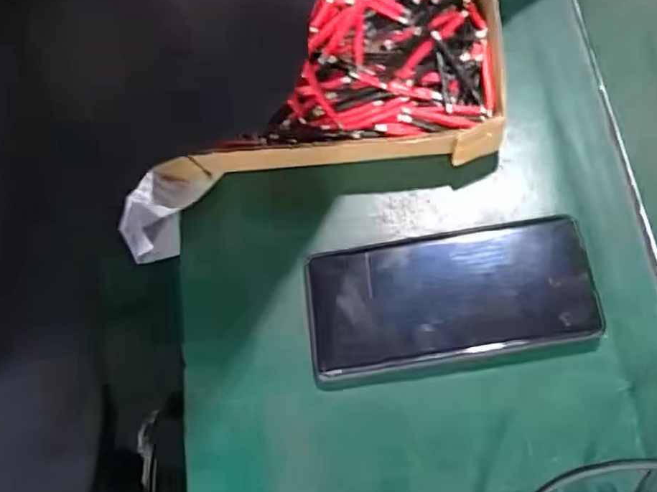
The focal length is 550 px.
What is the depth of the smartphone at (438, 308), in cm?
32.5
